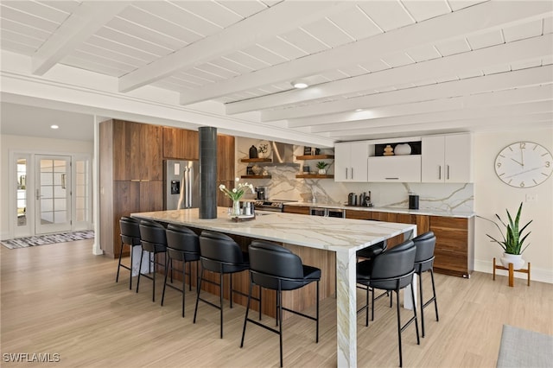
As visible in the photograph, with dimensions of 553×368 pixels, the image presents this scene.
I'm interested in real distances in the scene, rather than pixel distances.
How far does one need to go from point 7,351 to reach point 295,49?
3267mm

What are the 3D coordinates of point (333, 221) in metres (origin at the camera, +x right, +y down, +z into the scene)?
(0.65, 0.43, 3.79)

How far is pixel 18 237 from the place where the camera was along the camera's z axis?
23.9 feet

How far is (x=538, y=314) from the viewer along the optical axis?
3.44 metres

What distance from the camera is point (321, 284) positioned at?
12.2 ft

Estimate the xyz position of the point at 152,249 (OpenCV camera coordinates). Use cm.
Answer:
(-143, 75, 378)

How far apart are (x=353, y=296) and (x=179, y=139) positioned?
495cm

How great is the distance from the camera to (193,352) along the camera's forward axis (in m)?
2.62

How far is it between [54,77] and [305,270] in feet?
8.77

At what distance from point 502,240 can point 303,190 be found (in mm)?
3670

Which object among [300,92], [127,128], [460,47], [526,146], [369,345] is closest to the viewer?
[460,47]

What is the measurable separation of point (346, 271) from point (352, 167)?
4.01m

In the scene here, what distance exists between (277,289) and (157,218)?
2269 millimetres

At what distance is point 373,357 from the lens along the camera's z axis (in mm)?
2572

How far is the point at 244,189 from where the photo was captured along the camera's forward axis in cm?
438

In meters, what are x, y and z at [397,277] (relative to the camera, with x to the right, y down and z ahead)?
(0.93, 0.72, 2.52)

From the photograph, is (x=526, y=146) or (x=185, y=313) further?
(x=526, y=146)

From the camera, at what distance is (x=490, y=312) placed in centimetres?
346

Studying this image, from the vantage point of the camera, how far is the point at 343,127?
5039mm

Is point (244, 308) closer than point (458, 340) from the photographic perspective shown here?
No

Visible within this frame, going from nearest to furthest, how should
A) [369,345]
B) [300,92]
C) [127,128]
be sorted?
[369,345]
[300,92]
[127,128]

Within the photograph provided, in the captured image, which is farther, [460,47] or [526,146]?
[526,146]

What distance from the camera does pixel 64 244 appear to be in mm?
6758
